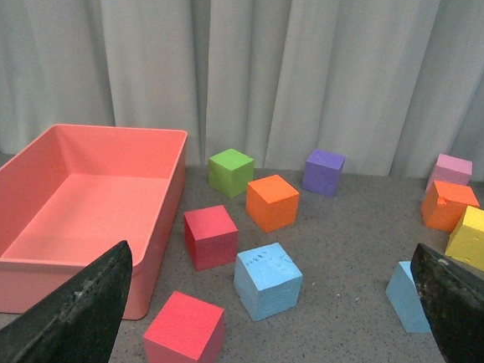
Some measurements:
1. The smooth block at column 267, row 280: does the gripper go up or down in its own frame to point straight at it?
down
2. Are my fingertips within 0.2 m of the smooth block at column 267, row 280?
no
